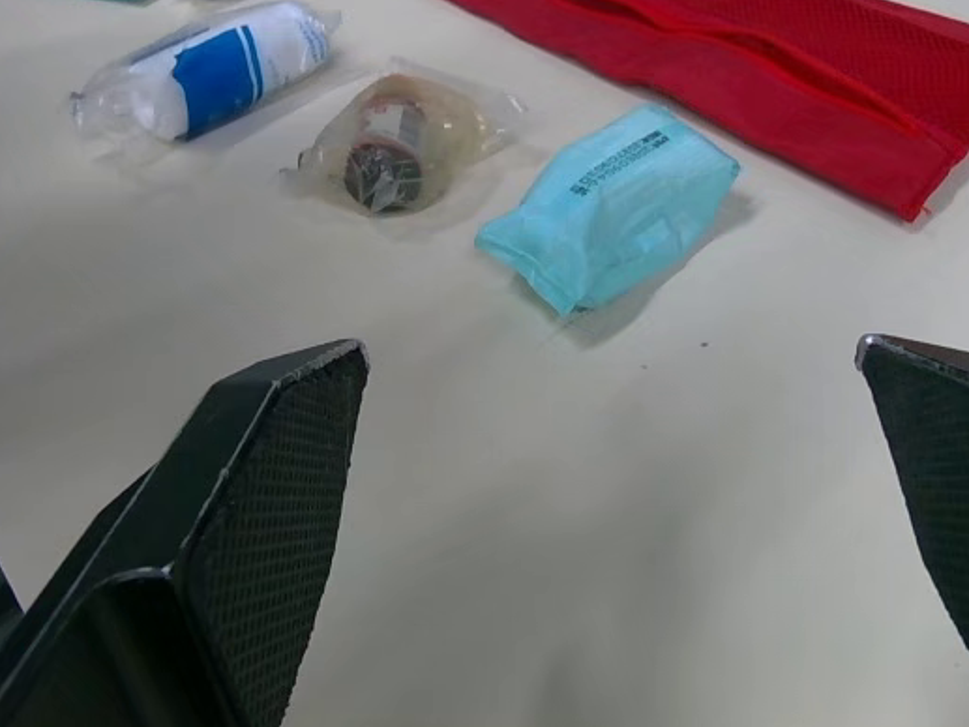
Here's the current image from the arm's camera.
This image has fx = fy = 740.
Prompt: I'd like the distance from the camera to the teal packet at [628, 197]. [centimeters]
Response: 22.4

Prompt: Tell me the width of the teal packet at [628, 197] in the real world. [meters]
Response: 0.049

